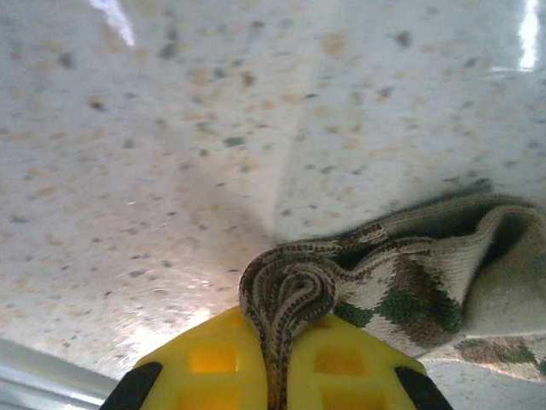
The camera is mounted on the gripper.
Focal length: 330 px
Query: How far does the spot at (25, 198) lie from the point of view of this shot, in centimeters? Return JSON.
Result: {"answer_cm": 7.4}
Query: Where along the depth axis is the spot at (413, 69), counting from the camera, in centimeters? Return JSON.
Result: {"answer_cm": 5.8}
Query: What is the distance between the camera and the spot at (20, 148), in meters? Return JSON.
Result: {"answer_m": 0.065}
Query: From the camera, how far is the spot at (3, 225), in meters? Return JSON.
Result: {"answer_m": 0.080}
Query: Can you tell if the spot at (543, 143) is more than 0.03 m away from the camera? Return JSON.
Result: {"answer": true}
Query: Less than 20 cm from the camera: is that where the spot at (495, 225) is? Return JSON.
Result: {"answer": true}
